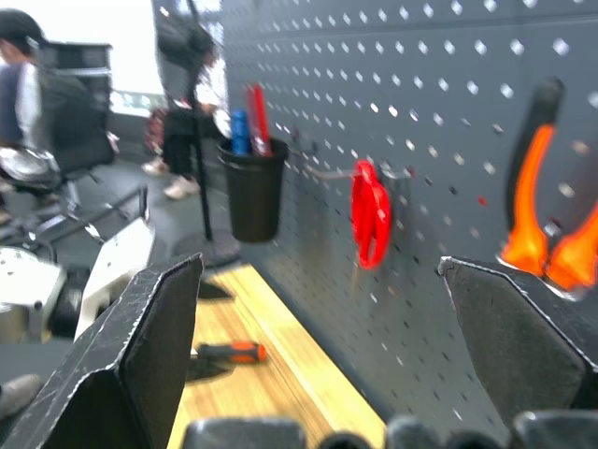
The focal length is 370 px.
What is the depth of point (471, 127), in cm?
24.4
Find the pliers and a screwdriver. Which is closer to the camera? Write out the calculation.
Pliers: at (567, 267), depth ≈ 19.0 cm
Screwdriver: at (237, 351), depth ≈ 47.1 cm
Compare the depths: 19.0 < 47.1
Closer to the camera: pliers
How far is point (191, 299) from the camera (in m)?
0.09
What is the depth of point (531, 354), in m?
0.07
